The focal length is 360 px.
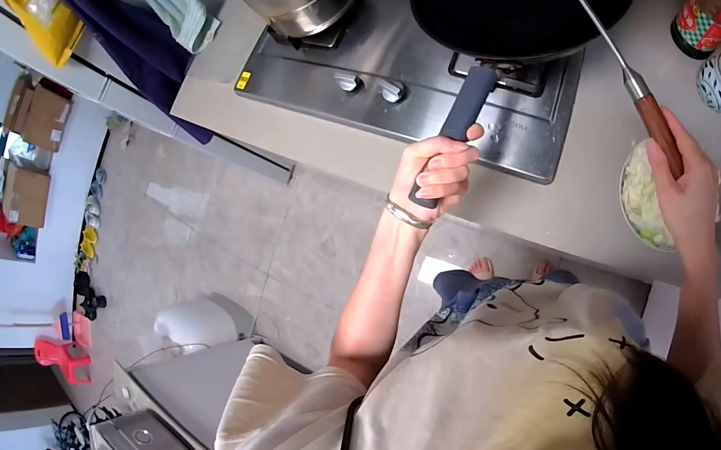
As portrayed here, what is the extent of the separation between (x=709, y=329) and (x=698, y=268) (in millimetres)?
72

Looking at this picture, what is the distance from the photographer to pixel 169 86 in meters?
0.84

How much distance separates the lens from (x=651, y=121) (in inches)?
9.40

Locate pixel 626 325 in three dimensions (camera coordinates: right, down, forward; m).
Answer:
(0.364, 0.157, 0.397)

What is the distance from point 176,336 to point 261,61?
1.18 meters

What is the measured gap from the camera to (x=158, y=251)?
1973 mm

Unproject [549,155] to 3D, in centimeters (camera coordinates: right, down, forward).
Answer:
(30.4, -11.0, 51.9)

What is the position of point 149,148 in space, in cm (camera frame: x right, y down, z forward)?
(-156.1, -48.1, 225.4)

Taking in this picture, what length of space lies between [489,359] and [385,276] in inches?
6.59

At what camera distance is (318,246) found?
161.0 cm

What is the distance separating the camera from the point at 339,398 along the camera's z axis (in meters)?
0.29

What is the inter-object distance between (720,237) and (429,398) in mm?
614

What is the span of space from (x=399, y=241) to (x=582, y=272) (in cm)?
114.8

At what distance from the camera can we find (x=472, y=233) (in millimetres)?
1408

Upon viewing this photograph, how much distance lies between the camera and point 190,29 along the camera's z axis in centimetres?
80.6

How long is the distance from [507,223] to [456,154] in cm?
27.4

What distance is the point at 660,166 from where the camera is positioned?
9.21 inches

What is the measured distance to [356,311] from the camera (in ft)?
1.32
